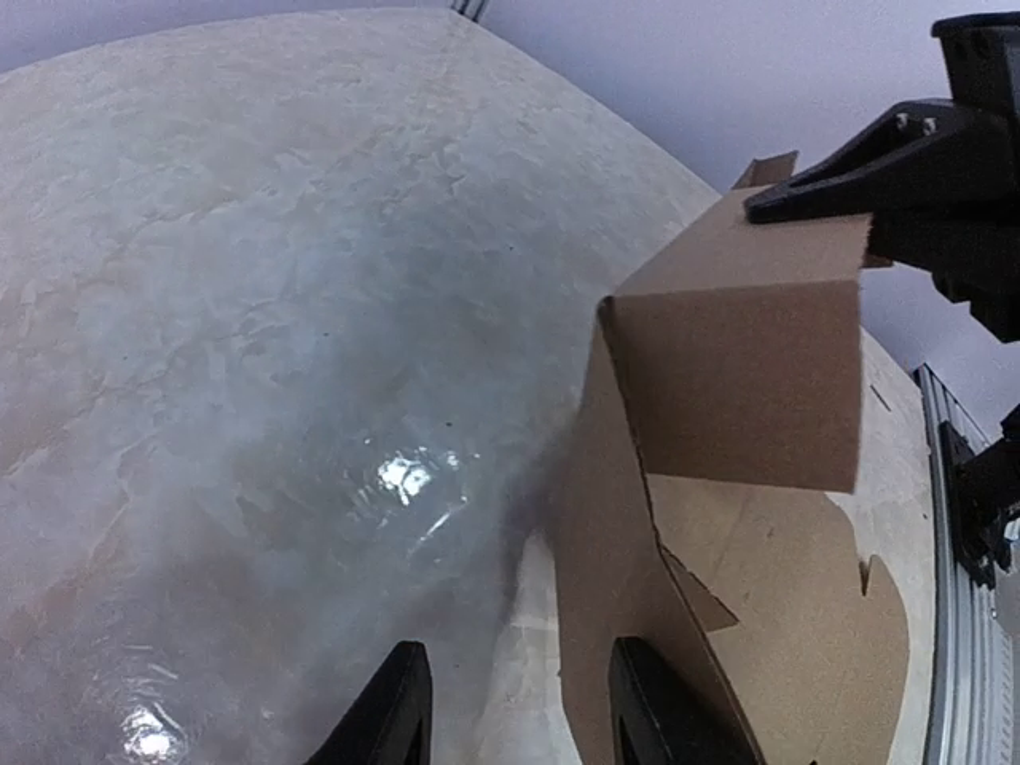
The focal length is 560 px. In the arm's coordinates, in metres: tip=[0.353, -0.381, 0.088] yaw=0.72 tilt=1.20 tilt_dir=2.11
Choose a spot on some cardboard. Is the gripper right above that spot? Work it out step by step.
Cardboard: pixel (724, 367)
Spot straight below the gripper: (410, 707)
Offset right in the picture: about 0.033 m
Offset up in the picture: about 0.055 m
Picture right, in the arm's axes = (cos(yaw), sin(yaw)) = (cos(0.72), sin(0.72)) = (0.752, 0.659)
Picture up, in the arm's axes = (-sin(yaw), cos(yaw)) = (-0.659, 0.752)
Move = offset right * picture right + offset up * picture up = 0.033 * (0.752, 0.659) + 0.055 * (-0.659, 0.752) = (-0.011, 0.063) m
Goal = tip + move = (0.353, -0.381) + (-0.011, 0.063) = (0.342, -0.318) m
Distance to move = sqrt((-0.011)^2 + 0.063^2) = 0.064 m
Lined up (within 0.02 m)? 0.064 >= 0.02, so no
